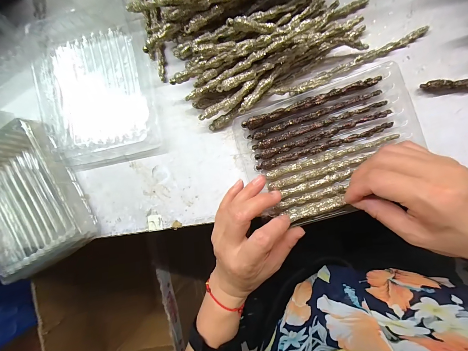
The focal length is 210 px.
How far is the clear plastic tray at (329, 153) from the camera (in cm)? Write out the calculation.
Edges: (248, 179), (418, 120)
Physical span ≈ 20.3 cm
Span in pixels = sqrt((418 - 248)^2 + (179 - 120)^2) = 180 px
Depth = focal length * physical span / span in pixels = 210 * 20.3 / 180 = 23.7 cm
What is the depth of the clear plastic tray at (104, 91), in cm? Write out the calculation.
Edges: (70, 14), (99, 165)
Physical span ≈ 20.2 cm
Span in pixels = sqrt((99 - 70)^2 + (165 - 14)^2) = 154 px
Depth = focal length * physical span / span in pixels = 210 * 20.2 / 154 = 27.5 cm
